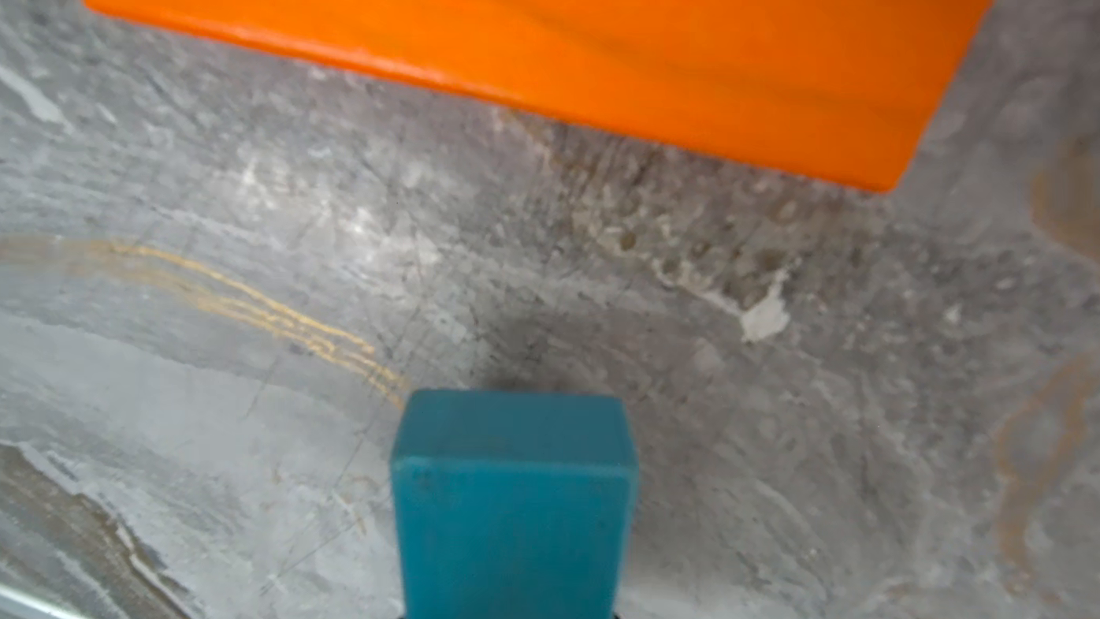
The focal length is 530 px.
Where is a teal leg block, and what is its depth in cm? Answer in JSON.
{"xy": [514, 469], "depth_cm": 6.5}
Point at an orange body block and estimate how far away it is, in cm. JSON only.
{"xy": [745, 20], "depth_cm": 5.1}
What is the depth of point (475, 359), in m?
0.087
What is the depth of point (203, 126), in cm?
7.5
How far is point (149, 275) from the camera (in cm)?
8.8
